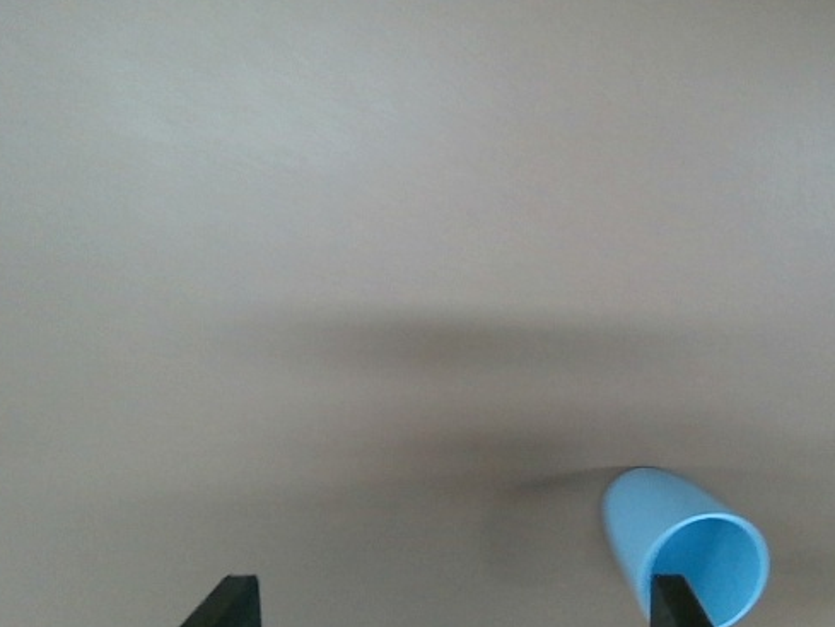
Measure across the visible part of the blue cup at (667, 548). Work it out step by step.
True size ≈ 11.7 cm
Edges: (602, 503), (752, 607)
Size in the image = √((752 − 602)² + (607 − 503)²) = 183 px
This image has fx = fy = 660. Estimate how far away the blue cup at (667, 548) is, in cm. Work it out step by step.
Distance from the camera = focal length × true size / size in the image = 660 × 11.7 / 183 = 42.2 cm
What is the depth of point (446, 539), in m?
0.464
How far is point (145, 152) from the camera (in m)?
0.380
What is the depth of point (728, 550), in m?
0.386
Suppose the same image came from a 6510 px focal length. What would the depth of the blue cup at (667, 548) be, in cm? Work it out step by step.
Distance from the camera = focal length × true size / size in the image = 6510 × 11.7 / 183 = 416.2 cm
